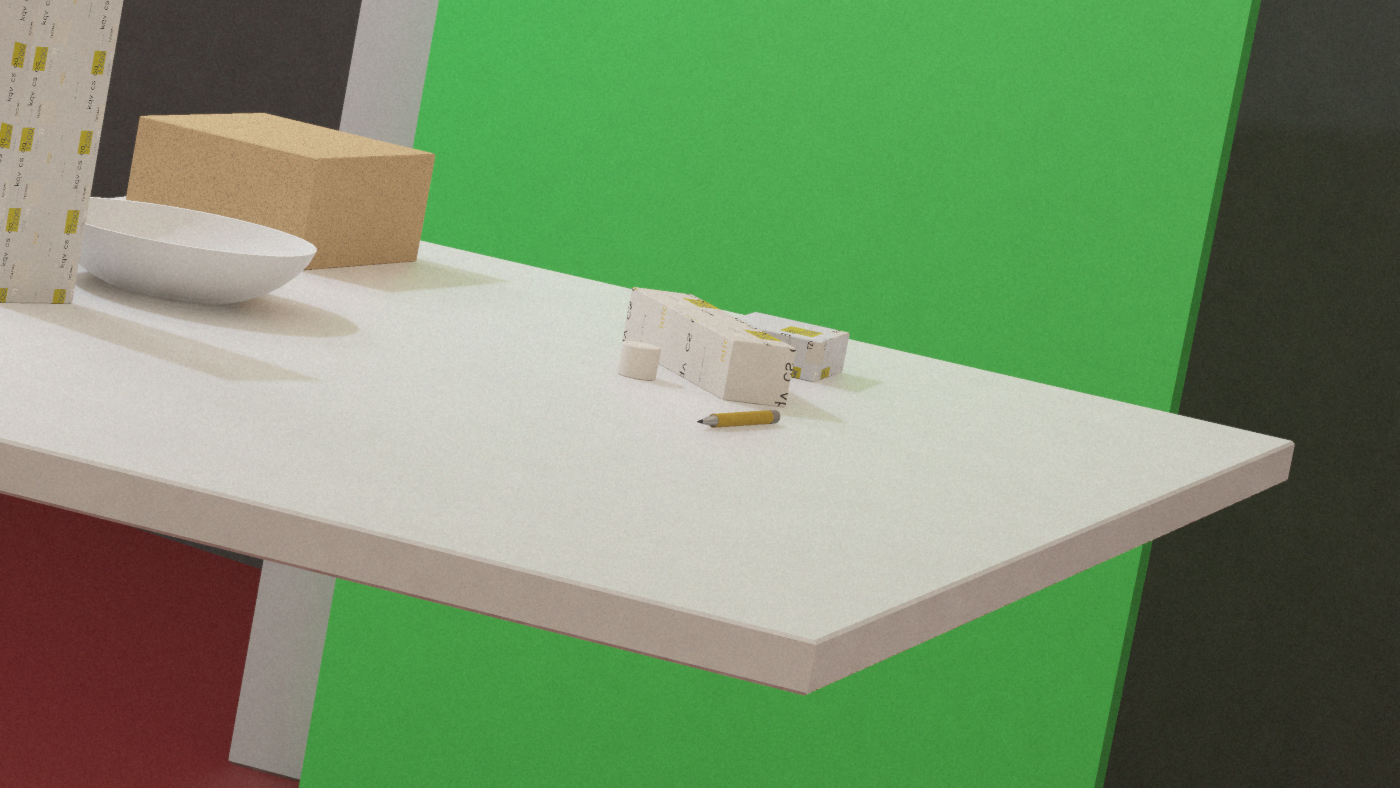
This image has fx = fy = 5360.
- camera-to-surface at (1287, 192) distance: 5.87 metres
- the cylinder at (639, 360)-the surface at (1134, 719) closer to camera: the cylinder at (639, 360)
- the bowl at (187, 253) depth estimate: 3.48 metres
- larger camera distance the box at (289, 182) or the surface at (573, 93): the surface at (573, 93)
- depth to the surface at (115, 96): 6.80 metres
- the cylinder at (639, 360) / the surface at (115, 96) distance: 3.32 metres
